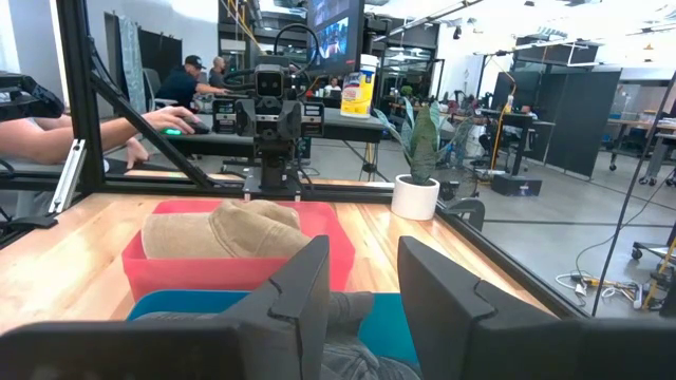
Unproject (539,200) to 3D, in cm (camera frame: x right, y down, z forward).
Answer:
(232.8, 9.6, 388.5)

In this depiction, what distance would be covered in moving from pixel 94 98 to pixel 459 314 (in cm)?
77.6

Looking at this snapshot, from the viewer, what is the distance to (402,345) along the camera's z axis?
33.7 cm

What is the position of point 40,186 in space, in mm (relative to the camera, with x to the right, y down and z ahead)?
(-598, -11, 688)

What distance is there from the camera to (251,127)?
55.0 centimetres

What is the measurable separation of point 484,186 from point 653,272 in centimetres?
187.6

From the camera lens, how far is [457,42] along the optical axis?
4981 mm

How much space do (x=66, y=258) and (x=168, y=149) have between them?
0.975ft

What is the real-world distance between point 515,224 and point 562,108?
2573mm

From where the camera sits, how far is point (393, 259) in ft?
1.791

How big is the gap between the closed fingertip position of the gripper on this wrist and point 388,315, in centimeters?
24.8

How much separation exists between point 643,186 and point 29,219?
607.9 cm

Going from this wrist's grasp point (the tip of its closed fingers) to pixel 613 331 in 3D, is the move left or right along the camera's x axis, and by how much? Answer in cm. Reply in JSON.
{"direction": "right", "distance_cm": 1.9}

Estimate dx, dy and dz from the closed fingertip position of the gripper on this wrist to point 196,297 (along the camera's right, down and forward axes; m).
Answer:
(-0.134, 0.076, 0.195)

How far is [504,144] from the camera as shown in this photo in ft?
12.827

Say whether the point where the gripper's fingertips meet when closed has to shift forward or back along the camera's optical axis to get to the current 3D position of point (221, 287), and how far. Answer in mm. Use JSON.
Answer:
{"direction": "forward", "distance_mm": 254}

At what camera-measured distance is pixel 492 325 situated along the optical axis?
0.057 metres

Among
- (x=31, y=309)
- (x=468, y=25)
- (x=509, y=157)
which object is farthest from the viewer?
(x=468, y=25)

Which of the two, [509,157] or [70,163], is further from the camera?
[509,157]

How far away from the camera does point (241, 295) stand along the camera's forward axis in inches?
12.37

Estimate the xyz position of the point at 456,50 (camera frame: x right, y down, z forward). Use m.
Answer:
(1.787, -2.082, 5.011)

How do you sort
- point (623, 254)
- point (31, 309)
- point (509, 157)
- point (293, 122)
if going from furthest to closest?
point (509, 157) → point (623, 254) → point (293, 122) → point (31, 309)

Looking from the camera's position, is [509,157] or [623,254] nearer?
[623,254]

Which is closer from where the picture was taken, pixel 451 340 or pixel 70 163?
pixel 451 340

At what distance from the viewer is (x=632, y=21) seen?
4.219 meters

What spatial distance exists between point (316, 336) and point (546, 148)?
5.760m

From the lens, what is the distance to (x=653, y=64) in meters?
4.249
